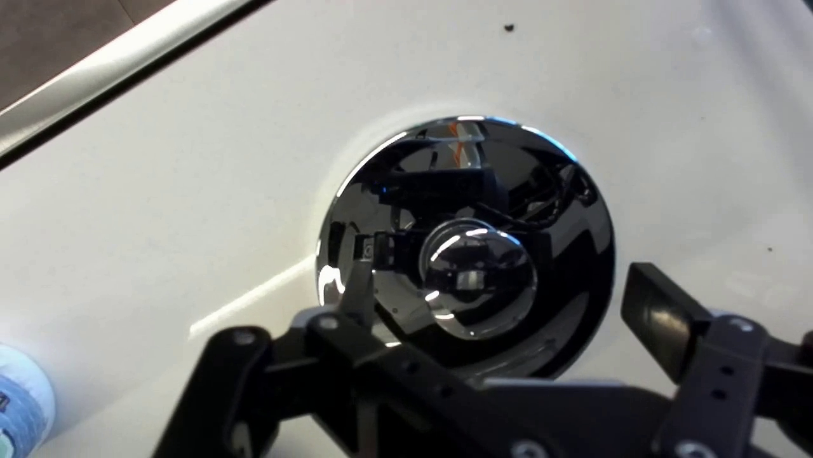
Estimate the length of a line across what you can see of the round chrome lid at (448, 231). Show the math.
Physical size ≈ 12.9 cm
Endpoints: (342, 187), (609, 299)
Apparent size = √((609 - 342)² + (299 - 187)²) = 290 px
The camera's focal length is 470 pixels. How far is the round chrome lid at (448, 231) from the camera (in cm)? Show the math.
Depth = focal length · physical size / apparent size = 470 · 12.9 / 290 = 20.9 cm
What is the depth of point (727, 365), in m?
0.092
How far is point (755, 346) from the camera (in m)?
0.106
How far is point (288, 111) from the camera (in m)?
0.193
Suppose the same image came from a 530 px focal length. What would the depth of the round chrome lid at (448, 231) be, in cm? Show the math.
Depth = focal length · physical size / apparent size = 530 · 12.9 / 290 = 23.6 cm
